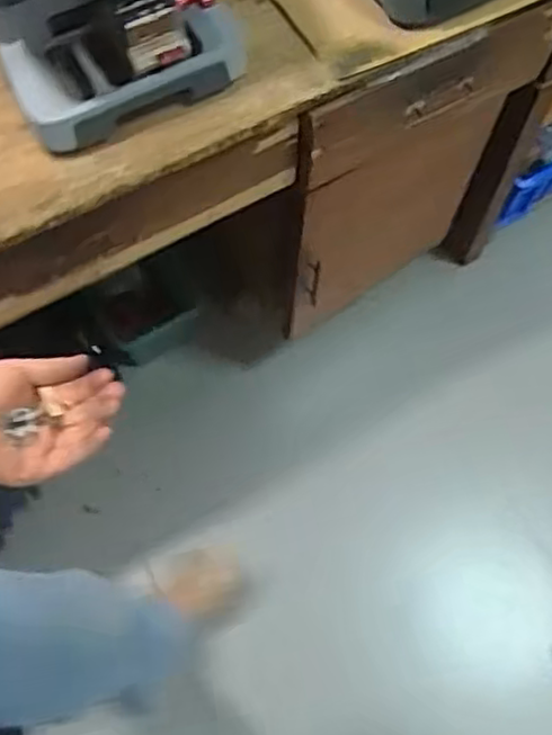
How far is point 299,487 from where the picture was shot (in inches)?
54.05

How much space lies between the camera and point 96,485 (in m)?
1.312

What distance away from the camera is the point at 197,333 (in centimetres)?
136.8

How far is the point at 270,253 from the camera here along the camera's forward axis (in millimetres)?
1213

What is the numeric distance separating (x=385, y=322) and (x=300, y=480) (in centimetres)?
34.4

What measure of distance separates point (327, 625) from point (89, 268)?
2.554 ft

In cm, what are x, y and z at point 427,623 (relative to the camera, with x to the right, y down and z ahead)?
(23.8, 39.2, 128.5)

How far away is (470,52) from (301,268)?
0.376 m

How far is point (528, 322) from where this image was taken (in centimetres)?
145.0

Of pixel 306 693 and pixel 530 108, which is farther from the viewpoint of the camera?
pixel 306 693

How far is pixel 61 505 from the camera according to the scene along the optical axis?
127.7 cm

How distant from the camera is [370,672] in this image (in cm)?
125.3

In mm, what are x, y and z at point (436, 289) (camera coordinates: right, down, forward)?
(312, -157, 1462)

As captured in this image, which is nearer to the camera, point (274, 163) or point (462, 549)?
point (274, 163)

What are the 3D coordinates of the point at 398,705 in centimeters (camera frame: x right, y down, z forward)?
(17.9, 48.8, 122.5)

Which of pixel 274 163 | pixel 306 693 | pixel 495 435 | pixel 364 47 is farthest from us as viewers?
pixel 495 435

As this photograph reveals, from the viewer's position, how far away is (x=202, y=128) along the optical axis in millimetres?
692

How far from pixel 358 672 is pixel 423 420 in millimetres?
429

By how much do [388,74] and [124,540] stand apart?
0.887 meters

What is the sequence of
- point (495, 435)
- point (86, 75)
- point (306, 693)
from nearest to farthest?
point (86, 75) < point (306, 693) < point (495, 435)

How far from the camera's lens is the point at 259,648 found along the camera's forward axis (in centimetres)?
126.7

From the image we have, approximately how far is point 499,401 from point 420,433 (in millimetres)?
161

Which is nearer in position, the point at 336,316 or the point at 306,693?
the point at 306,693
